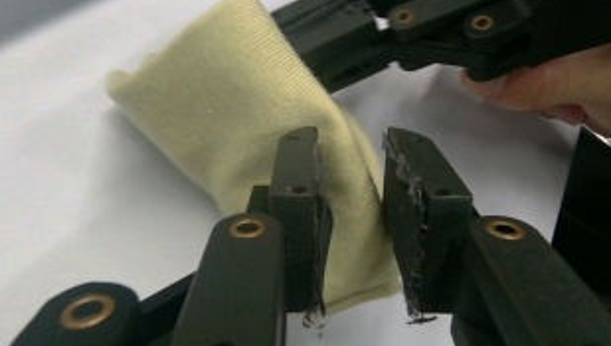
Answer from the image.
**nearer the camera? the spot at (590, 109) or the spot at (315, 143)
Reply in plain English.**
The spot at (315, 143) is closest.

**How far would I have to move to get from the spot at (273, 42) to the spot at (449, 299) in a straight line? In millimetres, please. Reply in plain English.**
Just about 69 millimeters.

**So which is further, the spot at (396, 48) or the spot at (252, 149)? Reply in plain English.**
It would be the spot at (396, 48).

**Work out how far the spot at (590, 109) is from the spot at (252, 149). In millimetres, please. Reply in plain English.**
They're about 128 millimeters apart.

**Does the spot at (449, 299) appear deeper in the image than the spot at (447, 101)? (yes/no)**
no

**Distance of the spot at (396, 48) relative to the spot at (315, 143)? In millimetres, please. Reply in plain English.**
Close to 54 millimeters.

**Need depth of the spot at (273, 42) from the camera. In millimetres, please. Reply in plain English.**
Roughly 103 millimeters.

